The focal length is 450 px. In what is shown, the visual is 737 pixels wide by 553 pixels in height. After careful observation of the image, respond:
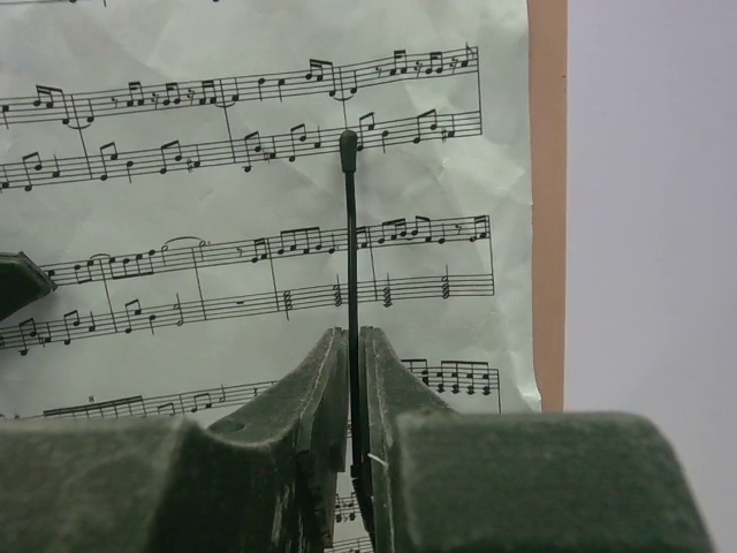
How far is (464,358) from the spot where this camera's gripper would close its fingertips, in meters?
0.048

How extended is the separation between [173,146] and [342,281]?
0.073m

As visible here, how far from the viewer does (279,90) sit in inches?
5.89

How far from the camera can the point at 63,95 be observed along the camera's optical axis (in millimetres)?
142

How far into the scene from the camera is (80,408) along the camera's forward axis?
0.540 feet

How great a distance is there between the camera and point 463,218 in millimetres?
160

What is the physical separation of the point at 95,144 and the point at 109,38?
33mm

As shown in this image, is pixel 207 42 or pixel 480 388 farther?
pixel 480 388

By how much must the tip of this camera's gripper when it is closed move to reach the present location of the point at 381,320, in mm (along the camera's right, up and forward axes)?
(9, 4, 20)

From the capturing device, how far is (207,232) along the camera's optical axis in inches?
6.17

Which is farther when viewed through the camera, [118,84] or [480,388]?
[480,388]

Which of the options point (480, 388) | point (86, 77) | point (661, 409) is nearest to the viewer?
point (86, 77)

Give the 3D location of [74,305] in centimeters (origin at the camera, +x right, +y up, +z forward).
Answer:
(-10.4, -0.9, 15.6)

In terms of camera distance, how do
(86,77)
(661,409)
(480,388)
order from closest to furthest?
(86,77) → (480,388) → (661,409)

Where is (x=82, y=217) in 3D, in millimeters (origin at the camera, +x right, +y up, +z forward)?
(-98, 21, 151)

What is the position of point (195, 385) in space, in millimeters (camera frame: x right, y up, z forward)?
(-66, -39, 167)

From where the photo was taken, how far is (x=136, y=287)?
15.8 centimetres

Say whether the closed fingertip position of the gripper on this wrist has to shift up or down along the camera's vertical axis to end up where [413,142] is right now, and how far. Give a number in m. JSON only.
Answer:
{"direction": "up", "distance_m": 0.067}

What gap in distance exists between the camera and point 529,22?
5.97 inches

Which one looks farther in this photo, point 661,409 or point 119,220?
point 661,409

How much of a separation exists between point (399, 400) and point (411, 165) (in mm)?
95

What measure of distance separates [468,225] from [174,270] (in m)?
0.105

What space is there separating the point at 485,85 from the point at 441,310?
3.16 inches

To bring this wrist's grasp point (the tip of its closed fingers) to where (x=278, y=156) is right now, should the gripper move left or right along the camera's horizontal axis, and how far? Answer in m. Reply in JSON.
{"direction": "left", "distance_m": 0.026}

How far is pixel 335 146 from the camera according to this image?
15.5cm

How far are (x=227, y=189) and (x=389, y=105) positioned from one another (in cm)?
6.3

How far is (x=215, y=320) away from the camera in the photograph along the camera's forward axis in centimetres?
16.3
